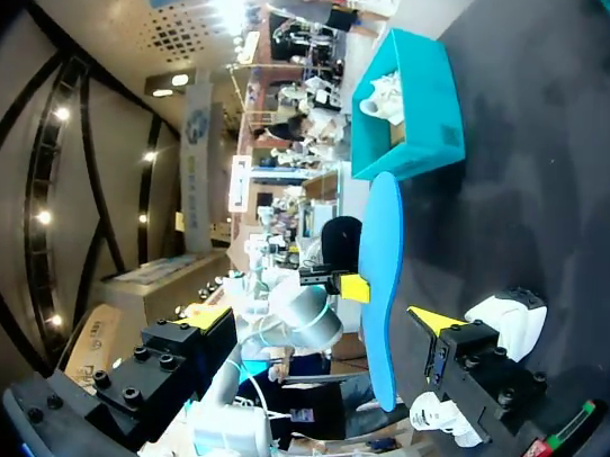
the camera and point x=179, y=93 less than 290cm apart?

No.

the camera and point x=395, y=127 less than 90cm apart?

Yes.

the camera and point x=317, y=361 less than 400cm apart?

Yes.

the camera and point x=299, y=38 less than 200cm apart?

No.

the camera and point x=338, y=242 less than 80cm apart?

Yes.

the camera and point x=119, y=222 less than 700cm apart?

Yes.

